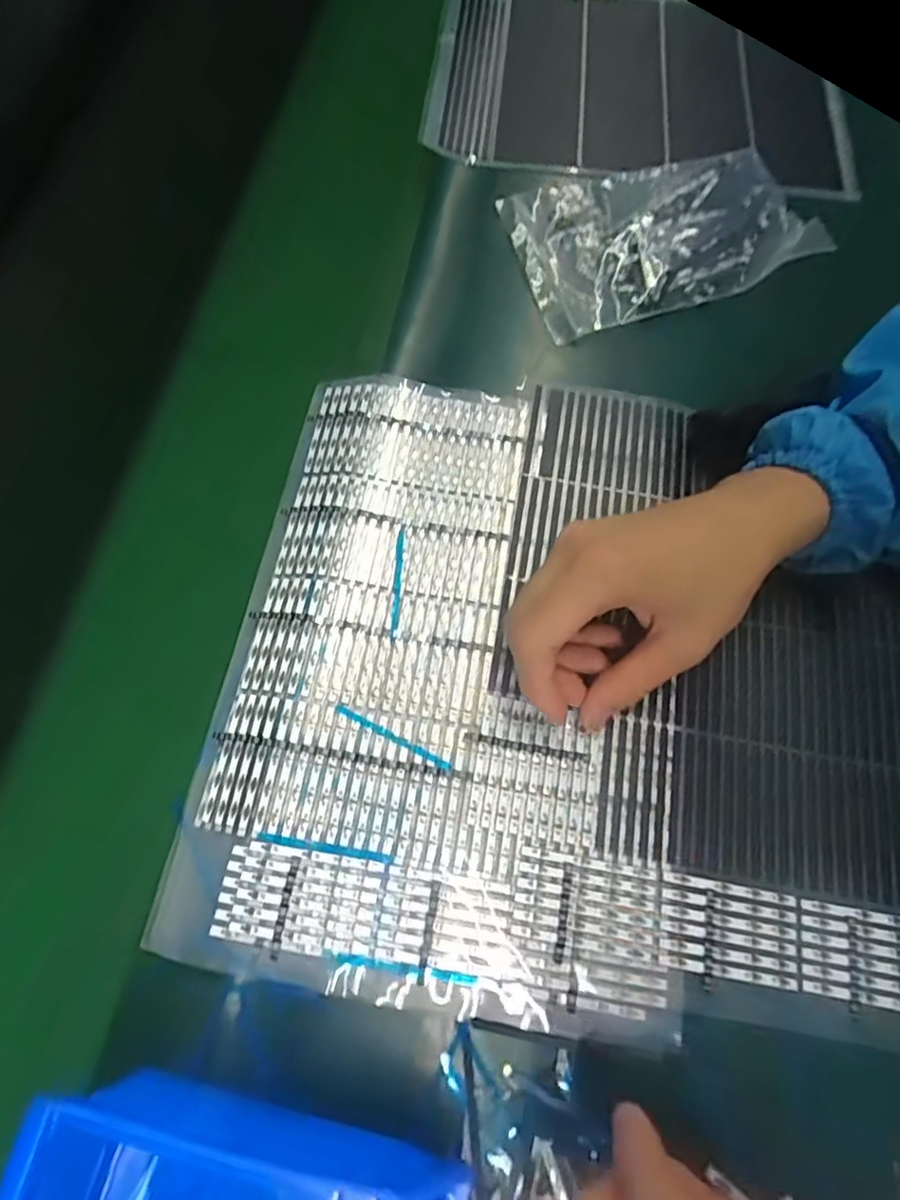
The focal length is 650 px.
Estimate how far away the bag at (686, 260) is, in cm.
42.3
